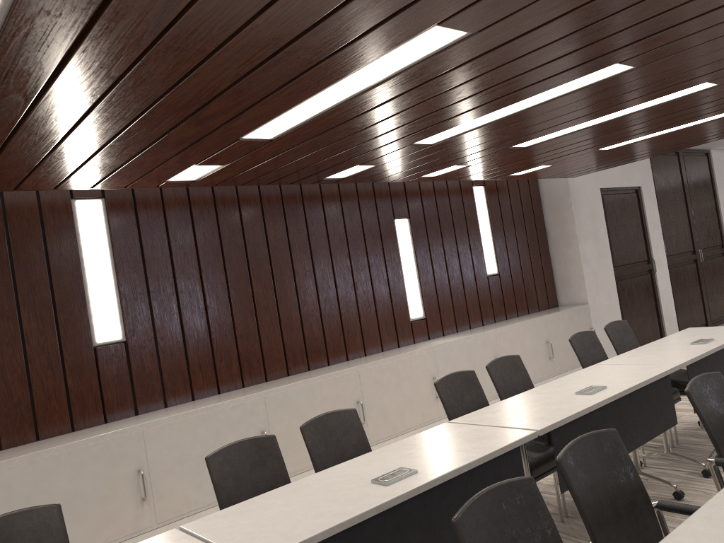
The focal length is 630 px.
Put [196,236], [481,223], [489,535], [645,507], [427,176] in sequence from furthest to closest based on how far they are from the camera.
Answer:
[481,223] → [427,176] → [196,236] → [645,507] → [489,535]

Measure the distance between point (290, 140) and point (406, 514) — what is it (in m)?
2.16

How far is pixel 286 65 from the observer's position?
2422 millimetres

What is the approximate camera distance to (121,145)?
10.4ft

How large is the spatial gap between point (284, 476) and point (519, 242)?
17.7 feet

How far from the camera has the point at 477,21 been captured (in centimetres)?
229

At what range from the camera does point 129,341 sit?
4.58 m

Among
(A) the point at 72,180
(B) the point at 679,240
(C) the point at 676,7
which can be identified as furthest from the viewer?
(B) the point at 679,240

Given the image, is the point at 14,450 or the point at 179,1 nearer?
the point at 179,1

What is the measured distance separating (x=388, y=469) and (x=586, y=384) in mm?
1627

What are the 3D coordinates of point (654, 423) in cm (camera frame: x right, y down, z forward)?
(170, 88, 364)

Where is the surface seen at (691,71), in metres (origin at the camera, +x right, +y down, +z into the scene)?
(1.84, -1.12, 3.51)

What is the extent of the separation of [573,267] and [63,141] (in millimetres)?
6421

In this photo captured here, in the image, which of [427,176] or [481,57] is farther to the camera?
[427,176]

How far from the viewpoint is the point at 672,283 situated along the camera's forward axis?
9355 mm

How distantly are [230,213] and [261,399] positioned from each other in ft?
5.15

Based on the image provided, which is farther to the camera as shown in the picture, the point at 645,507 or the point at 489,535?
the point at 645,507

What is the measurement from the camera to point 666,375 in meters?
3.76

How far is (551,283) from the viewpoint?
26.4ft

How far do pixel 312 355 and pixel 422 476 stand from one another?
10.3 ft

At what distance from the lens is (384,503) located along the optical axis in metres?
2.29

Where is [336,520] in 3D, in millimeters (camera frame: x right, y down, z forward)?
(-88, 867, 2190)

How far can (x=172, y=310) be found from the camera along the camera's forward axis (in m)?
4.82
